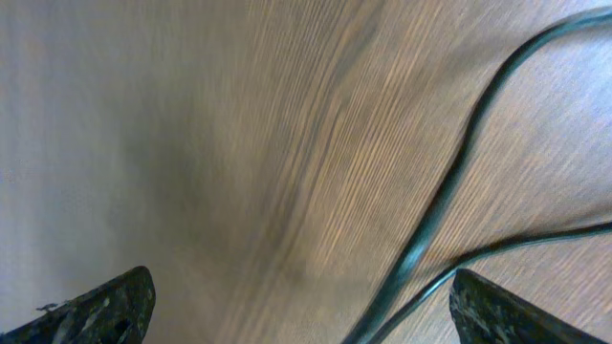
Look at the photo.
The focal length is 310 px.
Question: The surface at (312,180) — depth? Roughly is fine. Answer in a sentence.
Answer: The camera is separated from the surface at (312,180) by 22 centimeters.

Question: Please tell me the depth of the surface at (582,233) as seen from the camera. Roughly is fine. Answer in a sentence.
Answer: Looking through the camera, the surface at (582,233) is about 17 centimeters away.

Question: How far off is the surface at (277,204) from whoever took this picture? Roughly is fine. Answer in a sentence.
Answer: Along the camera's viewing axis, the surface at (277,204) is 23 centimeters out.

